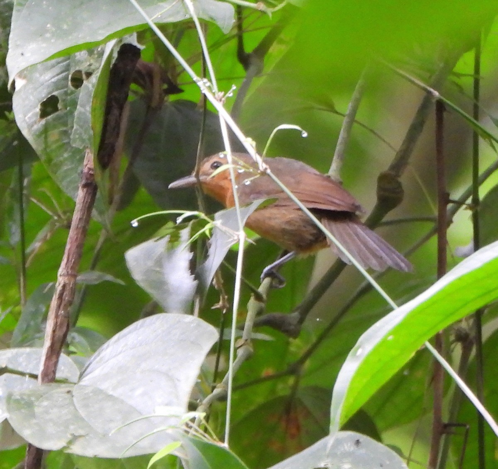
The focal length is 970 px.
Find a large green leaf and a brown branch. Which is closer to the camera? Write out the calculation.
Large green leaf: pixel (60, 114), depth ≈ 50.0 cm
Brown branch: pixel (383, 191), depth ≈ 61.5 cm
Compare the depths: 50.0 < 61.5
Closer: large green leaf
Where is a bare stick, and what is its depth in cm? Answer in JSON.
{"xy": [346, 129], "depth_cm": 62.5}
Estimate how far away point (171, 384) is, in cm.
38.2
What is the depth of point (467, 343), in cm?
57.7
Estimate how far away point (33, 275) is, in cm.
64.3
